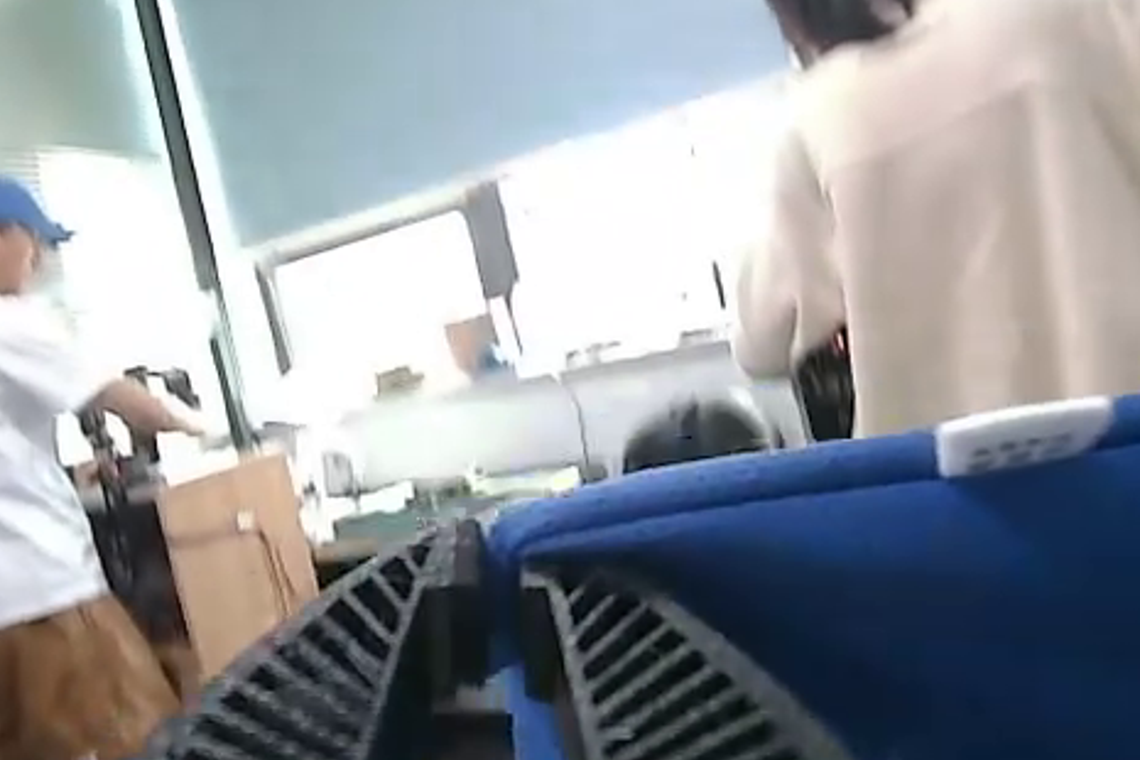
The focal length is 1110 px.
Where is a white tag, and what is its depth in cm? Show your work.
Location: (1026, 432)
Opposite edges: (937, 454), (1112, 419)
Apparent span = sqrt((1112 - 937)^2 + (454 - 419)^2) = 178 px
True span ≈ 2.0 cm
Depth = focal length * true span / apparent span = 1110 * 2.0 / 178 = 12.5 cm
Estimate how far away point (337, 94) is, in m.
3.04
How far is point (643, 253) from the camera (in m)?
2.58
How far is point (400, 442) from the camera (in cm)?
292.4
